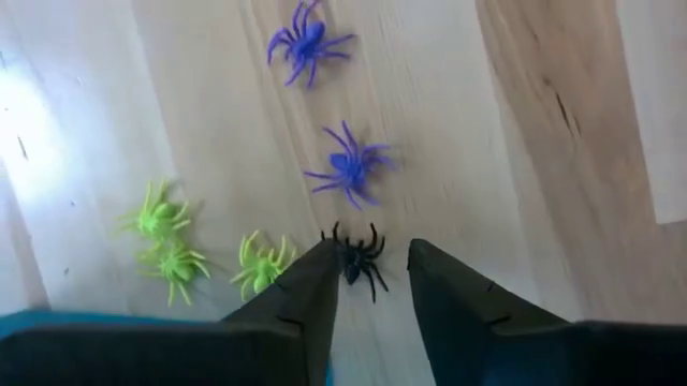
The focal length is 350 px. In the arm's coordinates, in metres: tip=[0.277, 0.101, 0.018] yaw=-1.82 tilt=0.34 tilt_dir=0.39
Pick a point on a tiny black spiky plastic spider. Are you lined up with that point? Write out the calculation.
Tiny black spiky plastic spider: pixel (359, 255)
Going straight down, the gripper lands at: (386, 238)
Gap right in the picture ≈ -0.011 m
Gap up in the picture ≈ -0.008 m
Picture right, in the arm's axes = (cos(yaw), sin(yaw)) = (cos(-1.82), sin(-1.82)) = (-0.247, -0.969)
Picture up, in the arm's axes = (-sin(yaw), cos(yaw)) = (0.969, -0.247)
Move = gap right · picture right + gap up · picture up = -0.011 · (-0.247, -0.969) + (-0.008) · (0.969, -0.247) = (-0.005, 0.013) m
New position = tip + move = (0.277, 0.101) + (-0.005, 0.013) = (0.272, 0.114) m
Length of the move = √((-0.005)² + 0.013²) = 0.014 m
Lined up (within 0.02 m)? 0.014 < 0.02, so yes
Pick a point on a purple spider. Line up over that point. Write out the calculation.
Purple spider: pixel (306, 46)
Going straight down, the gripper lands at: (386, 238)
Gap right in the picture ≈ -0.031 m
Gap up in the picture ≈ 0.075 m
Picture right, in the arm's axes = (cos(yaw), sin(yaw)) = (cos(-1.82), sin(-1.82)) = (-0.247, -0.969)
Picture up, in the arm's axes = (-sin(yaw), cos(yaw)) = (0.969, -0.247)
Move = gap right · picture right + gap up · picture up = -0.031 · (-0.247, -0.969) + 0.075 · (0.969, -0.247) = (0.080, 0.012) m
New position = tip + move = (0.277, 0.101) + (0.080, 0.012) = (0.357, 0.113) m
Length of the move = √(0.080² + 0.012²) = 0.081 m
Lined up already (within 0.02 m)? 0.081 ≥ 0.02, so no
